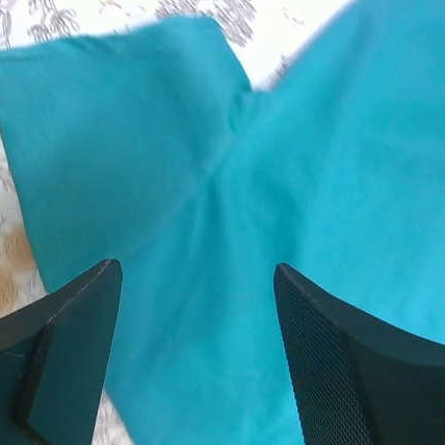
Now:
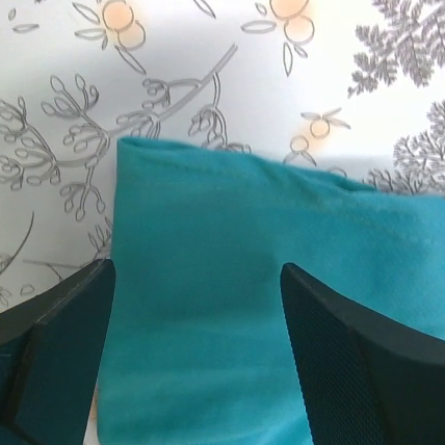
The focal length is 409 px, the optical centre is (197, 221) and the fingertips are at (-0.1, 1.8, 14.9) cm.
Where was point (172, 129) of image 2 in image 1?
[18, 14]
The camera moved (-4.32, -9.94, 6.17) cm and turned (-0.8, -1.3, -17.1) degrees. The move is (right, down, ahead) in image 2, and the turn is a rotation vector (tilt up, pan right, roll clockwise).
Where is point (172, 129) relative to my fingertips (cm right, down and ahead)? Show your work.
In image 1: (18, 14)
Lens distortion: small
With the camera's turn undone = (18, 14) rotated by (0.8, 1.3, 17.1) degrees = (97, -34)
Shift in y = -34 − 129 = -163 px
Pixels from centre = -34 − 221 = -255 px
Depth = (focal length × move down − pixels from centre × move ahead) / shift = (409 × (-9.94) − (-255) × 6.17) / (-163) = (-4065.46 − (-1573.35)) / (-163) = -2492.11 / (-163) = 15.3 cm
Right of the camera = (x − centre x) × depth / focal length = (172 − 197) × 15.3 / 409 = -0.9 cm
Down from the camera = (y − centre y) × depth / focal length = (129 − 221) × 15.3 / 409 = -3.4 cm
From the fingertips = (right, down, depth) − fingertips = (-0.9, -3.4, 15.3) − (-0.1, 1.8, 14.9) = (-0.8, -5.2, 0.4) cm
Between the fingers? no
